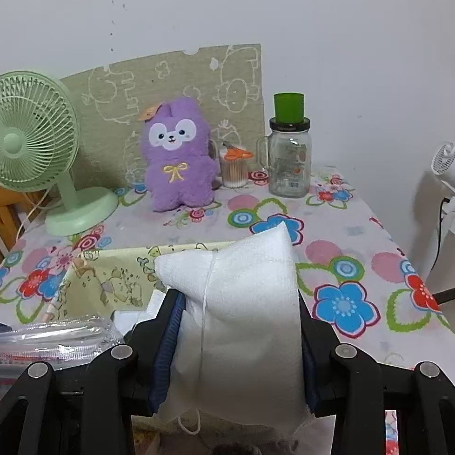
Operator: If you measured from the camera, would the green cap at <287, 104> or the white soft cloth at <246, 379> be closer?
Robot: Between the green cap at <287, 104> and the white soft cloth at <246, 379>, the one more in the foreground is the white soft cloth.
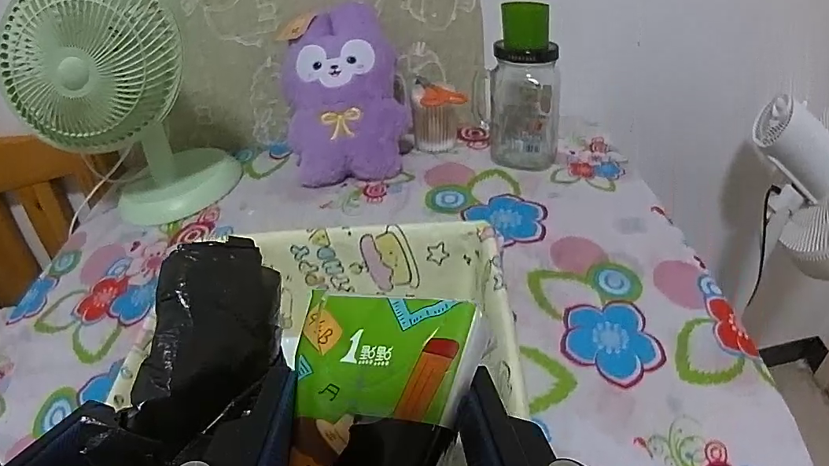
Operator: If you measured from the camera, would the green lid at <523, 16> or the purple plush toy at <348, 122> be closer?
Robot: Between the green lid at <523, 16> and the purple plush toy at <348, 122>, the one more in the foreground is the green lid.
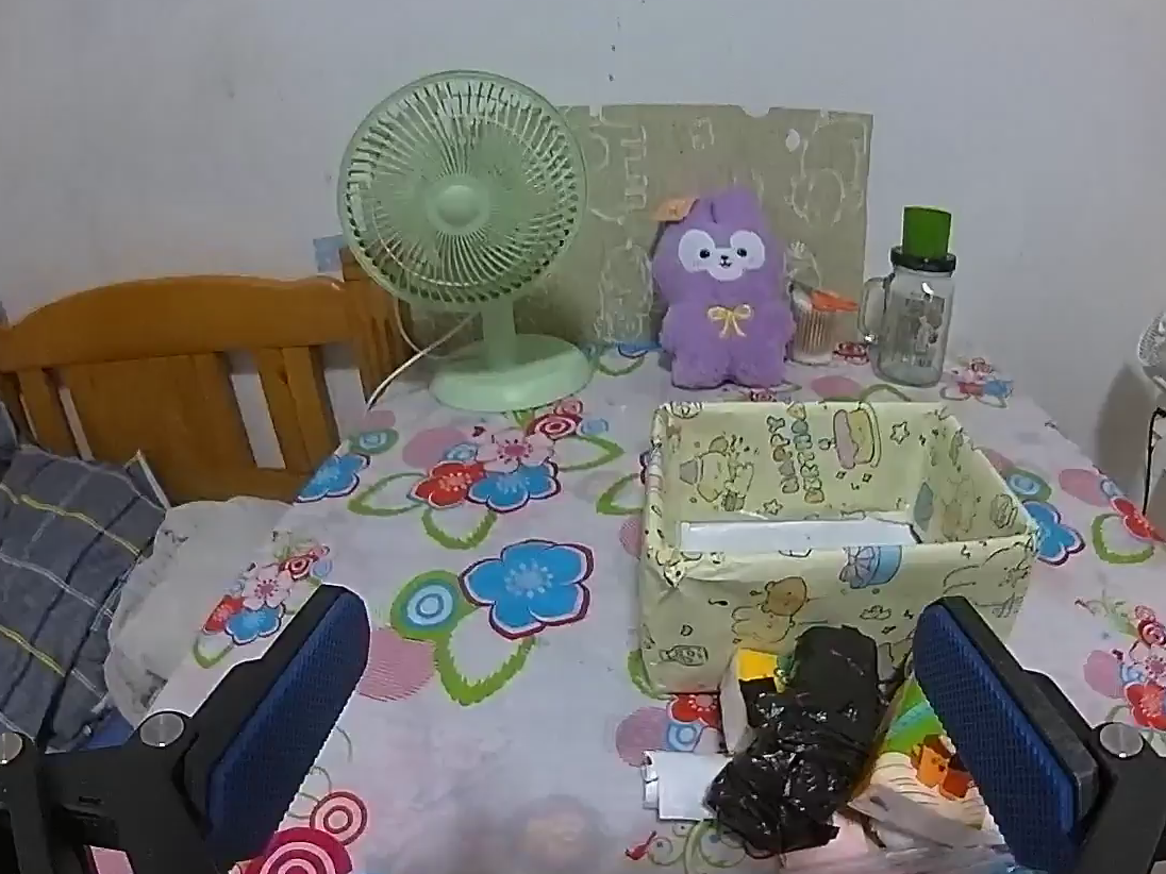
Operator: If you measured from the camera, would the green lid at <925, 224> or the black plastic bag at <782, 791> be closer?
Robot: Between the green lid at <925, 224> and the black plastic bag at <782, 791>, the one more in the foreground is the black plastic bag.
